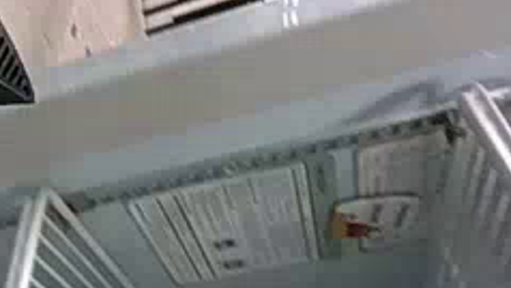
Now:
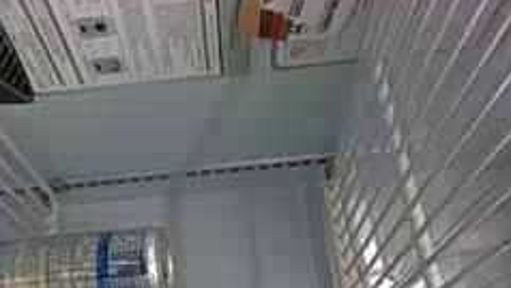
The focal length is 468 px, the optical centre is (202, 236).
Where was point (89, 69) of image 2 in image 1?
[220, 268]
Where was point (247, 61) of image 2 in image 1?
[339, 250]
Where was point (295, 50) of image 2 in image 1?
[376, 240]
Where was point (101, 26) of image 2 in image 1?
[231, 243]
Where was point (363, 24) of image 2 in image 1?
[429, 219]
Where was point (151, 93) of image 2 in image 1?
[266, 276]
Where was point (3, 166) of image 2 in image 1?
out of view
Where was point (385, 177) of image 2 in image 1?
out of view
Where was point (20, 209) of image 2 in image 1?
out of view
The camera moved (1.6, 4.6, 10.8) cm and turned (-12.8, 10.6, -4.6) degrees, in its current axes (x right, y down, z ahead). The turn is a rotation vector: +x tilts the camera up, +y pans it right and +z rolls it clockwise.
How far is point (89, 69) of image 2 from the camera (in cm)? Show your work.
Match in image 1: (220, 268)
Lens distortion: small
With the camera's turn undone = (220, 268) rotated by (12.8, -10.6, 4.6) degrees = (134, 160)
Disparity in y = 160 - 69 = 91 px
Pixels from centre = 160 - 236 = -76 px
Depth = (focal length * move down - pixels from centre * move ahead) / disparity = (468 * 4.6 - (-76) * 10.8) / 91 = (2152.8 - (-820.8)) / 91 = 2973.6 / 91 = 32.7 cm
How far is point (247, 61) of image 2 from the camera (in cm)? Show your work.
Match in image 1: (339, 250)
Lens distortion: small
With the camera's turn undone = (339, 250) rotated by (12.8, -10.6, 4.6) degrees = (253, 153)
Disparity in y = 153 - 61 = 92 px
Pixels from centre = 153 - 236 = -83 px
Depth = (focal length * move down - pixels from centre * move ahead) / disparity = (468 * 4.6 - (-83) * 10.8) / 92 = (2152.8 - (-896.4)) / 92 = 3049.2 / 92 = 33.1 cm
